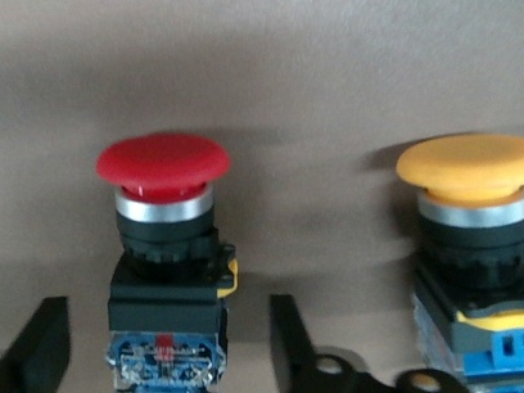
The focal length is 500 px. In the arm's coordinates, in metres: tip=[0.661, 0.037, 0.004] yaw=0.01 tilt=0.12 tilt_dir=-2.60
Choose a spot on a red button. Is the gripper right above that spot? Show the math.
Red button: at (162, 262)
Spot straight below the gripper: (168, 316)
Gap right in the image ≈ 0.001 m
Gap up in the image ≈ 0.025 m
Image right, in the arm's axes = (cos(yaw), sin(yaw)) = (cos(0.01), sin(0.01)) = (1.000, 0.010)
Image up, in the arm's axes = (-sin(yaw), cos(yaw)) = (-0.010, 1.000)
Move = gap right × image right + gap up × image up = 0.001 × (1.000, 0.010) + 0.025 × (-0.010, 1.000) = (0.001, 0.025) m
New position = tip + move = (0.661, 0.037) + (0.001, 0.025) = (0.662, 0.062) m
Distance to move = √(0.001² + 0.025²) = 0.025 m
Lined up (within 0.02 m)? 0.025 ≥ 0.02, so no
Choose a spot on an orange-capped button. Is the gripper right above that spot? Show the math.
Orange-capped button: at (480, 262)
Spot straight below the gripper: (168, 316)
Gap right in the image ≈ 0.089 m
Gap up in the image ≈ 0.029 m
Image right, in the arm's axes = (cos(yaw), sin(yaw)) = (cos(0.01), sin(0.01)) = (1.000, 0.010)
Image up, in the arm's axes = (-sin(yaw), cos(yaw)) = (-0.010, 1.000)
Move = gap right × image right + gap up × image up = 0.089 × (1.000, 0.010) + 0.029 × (-0.010, 1.000) = (0.089, 0.030) m
New position = tip + move = (0.661, 0.037) + (0.089, 0.030) = (0.750, 0.067) m
Distance to move = √(0.089² + 0.030²) = 0.094 m
Lined up (within 0.02 m)? 0.094 ≥ 0.02, so no
